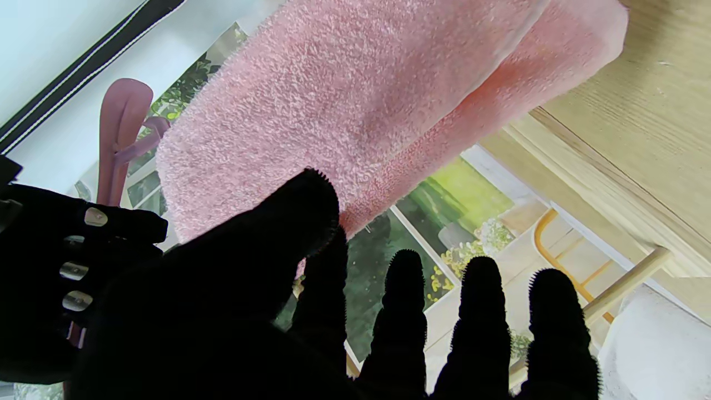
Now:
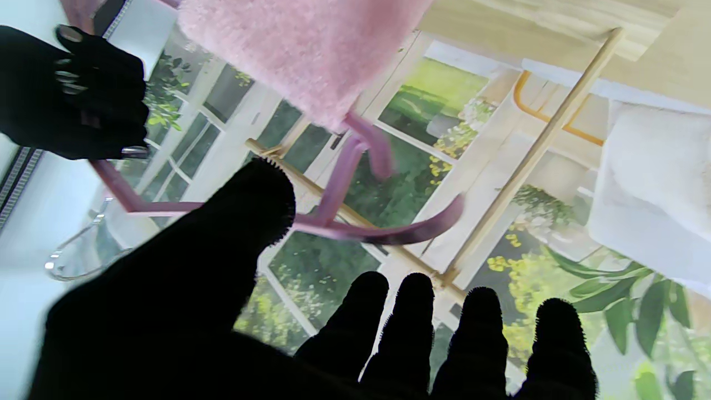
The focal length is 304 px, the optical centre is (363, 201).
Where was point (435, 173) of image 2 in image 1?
[435, 287]
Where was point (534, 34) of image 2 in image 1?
[575, 199]
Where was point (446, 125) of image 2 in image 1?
[459, 237]
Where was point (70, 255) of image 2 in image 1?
hidden
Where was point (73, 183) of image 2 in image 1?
[71, 153]
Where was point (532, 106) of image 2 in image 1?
[551, 251]
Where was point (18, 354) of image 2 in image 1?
out of view
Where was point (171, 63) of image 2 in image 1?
[208, 66]
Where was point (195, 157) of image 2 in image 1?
hidden
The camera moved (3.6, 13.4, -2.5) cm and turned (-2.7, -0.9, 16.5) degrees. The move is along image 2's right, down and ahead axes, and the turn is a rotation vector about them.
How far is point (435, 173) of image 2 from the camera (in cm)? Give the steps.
Same point in image 1: (435, 287)
Lens distortion: small
Without the rotation = (435, 287) rotated by (2.7, 0.9, -16.5) degrees = (459, 248)
Shift in y = 248 - 173 = 75 px
Pixels from centre = 248 - 201 = 47 px
Depth = (focal length · move down - pixels from centre · move ahead) / shift = (304 · 13.4 - 47 · (-2.5)) / 75 = (4073.6 - (-117.5)) / 75 = 4191.1 / 75 = 55.9 cm
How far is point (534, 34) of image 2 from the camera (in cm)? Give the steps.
Same point in image 1: (575, 199)
Lens distortion: small
Without the rotation = (575, 199) rotated by (2.7, 0.9, -16.5) degrees = (572, 123)
Shift in y = 123 - 34 = 89 px
Pixels from centre = 123 - 201 = -78 px
Depth = (focal length · move down - pixels from centre · move ahead) / shift = (304 · 13.4 - (-78) · (-2.5)) / 89 = (4073.6 - 195) / 89 = 3878.6 / 89 = 43.6 cm
